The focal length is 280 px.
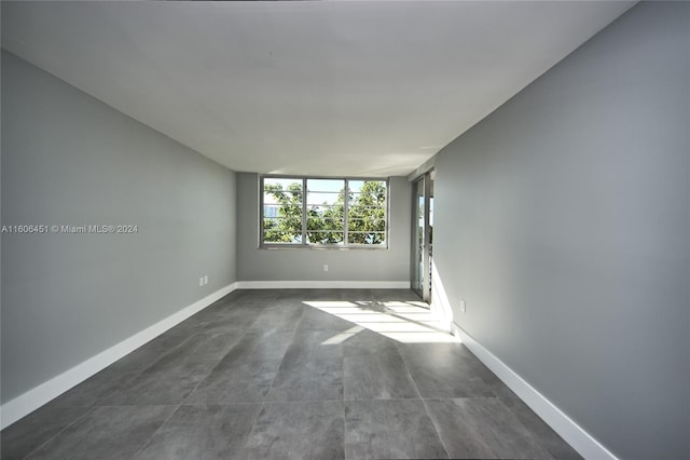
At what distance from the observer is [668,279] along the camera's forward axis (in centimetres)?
124

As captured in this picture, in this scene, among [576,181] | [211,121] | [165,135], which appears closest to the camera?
[576,181]

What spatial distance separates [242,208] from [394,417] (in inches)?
196

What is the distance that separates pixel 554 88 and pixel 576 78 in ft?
0.58

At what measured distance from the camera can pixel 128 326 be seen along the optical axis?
2.91 metres

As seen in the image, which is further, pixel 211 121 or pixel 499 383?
pixel 211 121

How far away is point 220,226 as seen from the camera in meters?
5.14

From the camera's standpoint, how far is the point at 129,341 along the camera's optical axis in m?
2.91

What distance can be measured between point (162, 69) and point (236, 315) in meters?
3.24

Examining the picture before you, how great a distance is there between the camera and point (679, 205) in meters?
1.20

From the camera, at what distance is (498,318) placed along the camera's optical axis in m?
2.53

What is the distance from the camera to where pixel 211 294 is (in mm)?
4820

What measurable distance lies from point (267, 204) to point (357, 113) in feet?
12.7

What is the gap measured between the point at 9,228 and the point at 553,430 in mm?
3815

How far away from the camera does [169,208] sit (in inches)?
142

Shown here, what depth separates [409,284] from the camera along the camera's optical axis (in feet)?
19.6

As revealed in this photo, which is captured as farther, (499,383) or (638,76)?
(499,383)

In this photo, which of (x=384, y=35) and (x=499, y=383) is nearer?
(x=384, y=35)

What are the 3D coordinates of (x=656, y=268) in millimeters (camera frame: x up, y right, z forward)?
(-175, 1424, 1285)

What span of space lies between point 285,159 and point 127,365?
129 inches

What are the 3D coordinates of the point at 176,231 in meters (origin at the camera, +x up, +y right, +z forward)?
(-0.02, -2.27, 3.77)

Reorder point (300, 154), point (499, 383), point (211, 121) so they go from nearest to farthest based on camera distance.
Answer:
1. point (499, 383)
2. point (211, 121)
3. point (300, 154)

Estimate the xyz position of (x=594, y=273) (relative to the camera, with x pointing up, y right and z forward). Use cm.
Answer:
(-25, 142, 159)
